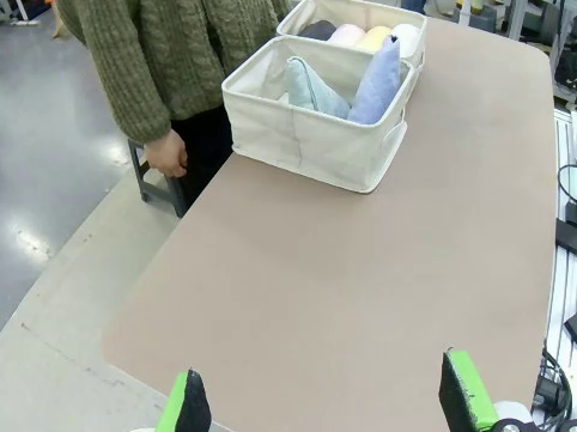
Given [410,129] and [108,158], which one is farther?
[108,158]

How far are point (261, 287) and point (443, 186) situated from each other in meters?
0.362

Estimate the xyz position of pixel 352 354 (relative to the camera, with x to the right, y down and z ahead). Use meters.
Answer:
(0.085, 0.181, 0.545)

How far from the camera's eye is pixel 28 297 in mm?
1626

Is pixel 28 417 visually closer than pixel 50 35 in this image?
Yes

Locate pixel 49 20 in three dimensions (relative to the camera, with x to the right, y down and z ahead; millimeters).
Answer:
(-2448, -2083, 3730)

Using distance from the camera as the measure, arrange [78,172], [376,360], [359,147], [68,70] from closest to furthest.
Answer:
[376,360], [359,147], [78,172], [68,70]

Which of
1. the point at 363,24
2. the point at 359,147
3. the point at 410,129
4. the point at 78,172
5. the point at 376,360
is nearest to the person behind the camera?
the point at 376,360

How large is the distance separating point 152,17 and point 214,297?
1.715ft

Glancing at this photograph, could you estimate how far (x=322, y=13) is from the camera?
3.176ft

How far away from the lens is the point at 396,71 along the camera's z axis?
0.689m

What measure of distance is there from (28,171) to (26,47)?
2029 millimetres

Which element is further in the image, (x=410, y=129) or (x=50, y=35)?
(x=50, y=35)

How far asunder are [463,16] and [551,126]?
5.794 feet

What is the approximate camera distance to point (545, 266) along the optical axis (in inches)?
24.05

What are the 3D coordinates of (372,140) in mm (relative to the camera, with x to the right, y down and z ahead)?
(126, -114, 638)

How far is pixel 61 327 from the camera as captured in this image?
153.1 cm

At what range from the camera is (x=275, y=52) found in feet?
2.668

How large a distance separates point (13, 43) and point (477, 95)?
4305mm

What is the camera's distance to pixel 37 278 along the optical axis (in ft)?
5.589

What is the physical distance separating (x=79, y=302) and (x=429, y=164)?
1.459m

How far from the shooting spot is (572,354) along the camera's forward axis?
2.120ft

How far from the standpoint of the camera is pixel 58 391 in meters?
1.355
